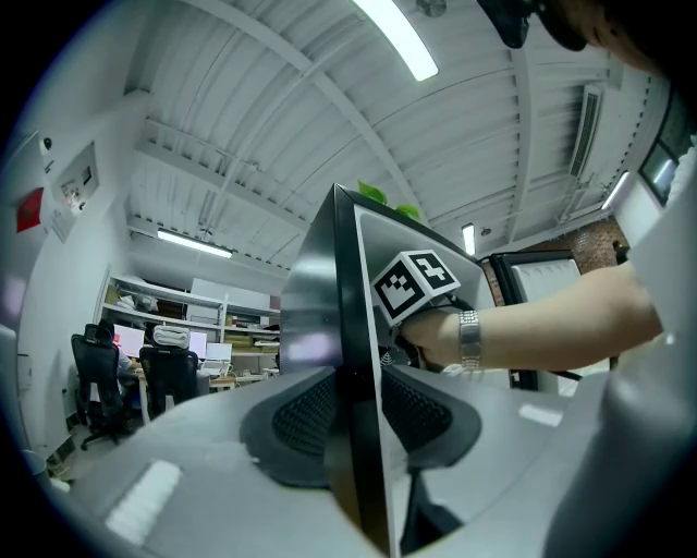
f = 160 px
How much is the distance from the spot at (264, 144) to the spot at (462, 177) (metres)?
2.47 m.
How much is the distance from the spot at (255, 375) to the spot at (395, 204) (metres)?
3.82 m.
How much is the distance from the spot at (252, 287) to the spot at (469, 225) (metres)?
4.71 m.
quick check: the spot at (462, 177) or the spot at (264, 144) closer to cam?
The spot at (264, 144).
whats closer to the camera the spot at (255, 375) or the spot at (469, 225)
The spot at (469, 225).
How far back from the lens is the spot at (395, 204) (metres)?
2.28 m.
What's the depth to the spot at (401, 271) (metres)?
0.19 m.
